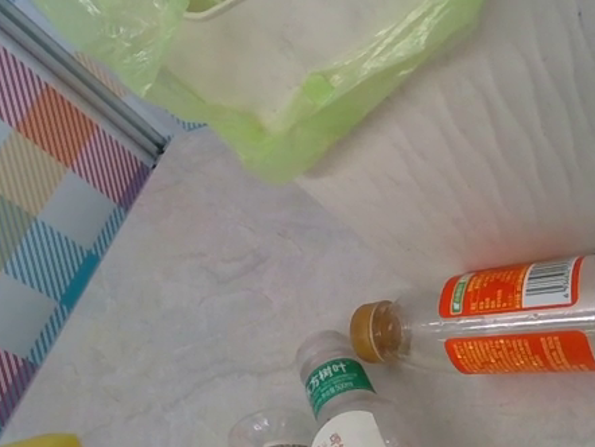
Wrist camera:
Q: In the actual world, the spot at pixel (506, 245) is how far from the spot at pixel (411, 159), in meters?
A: That's roughly 0.093 m.
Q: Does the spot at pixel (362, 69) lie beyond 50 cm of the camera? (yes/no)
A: No
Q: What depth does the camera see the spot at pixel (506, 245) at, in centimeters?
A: It's roughly 28.9 cm from the lens.
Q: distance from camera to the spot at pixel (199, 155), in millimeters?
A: Maybe 737 mm.
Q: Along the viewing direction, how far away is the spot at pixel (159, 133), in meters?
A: About 0.888 m.
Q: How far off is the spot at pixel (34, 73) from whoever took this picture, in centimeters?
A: Approximately 78.7 cm.
